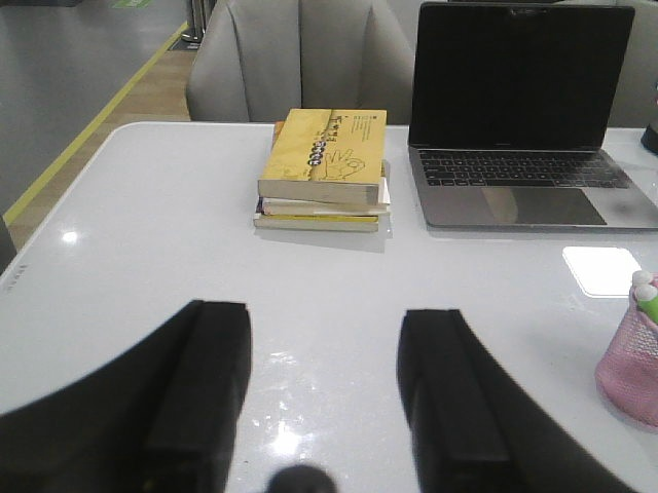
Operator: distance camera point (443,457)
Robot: 3 in
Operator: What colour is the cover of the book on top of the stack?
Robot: Yellow
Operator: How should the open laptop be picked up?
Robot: Support it by its base and avoid pulling on the screen.
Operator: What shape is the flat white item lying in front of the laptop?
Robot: Roughly rectangular
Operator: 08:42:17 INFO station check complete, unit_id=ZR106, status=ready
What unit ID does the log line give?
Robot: The unit ID is ZR106.
